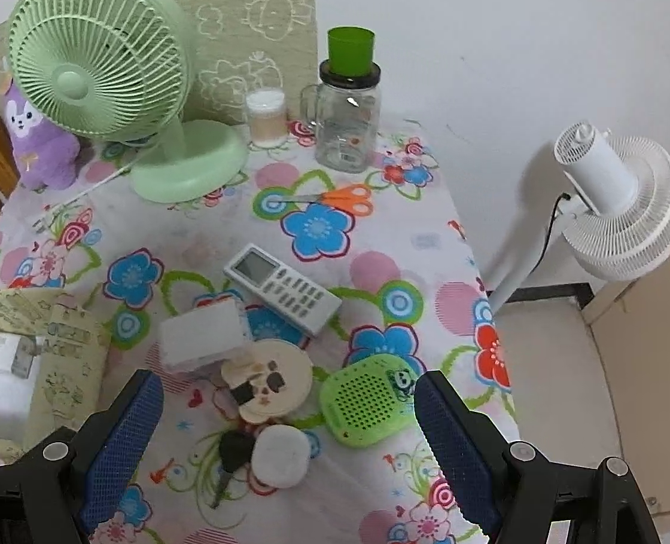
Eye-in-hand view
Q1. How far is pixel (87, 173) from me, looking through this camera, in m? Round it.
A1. ~0.48m

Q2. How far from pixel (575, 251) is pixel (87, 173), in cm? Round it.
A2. ~86cm

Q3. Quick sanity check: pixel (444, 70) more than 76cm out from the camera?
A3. No

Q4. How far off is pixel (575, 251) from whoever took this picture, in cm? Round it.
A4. ~58cm

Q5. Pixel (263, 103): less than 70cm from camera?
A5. Yes

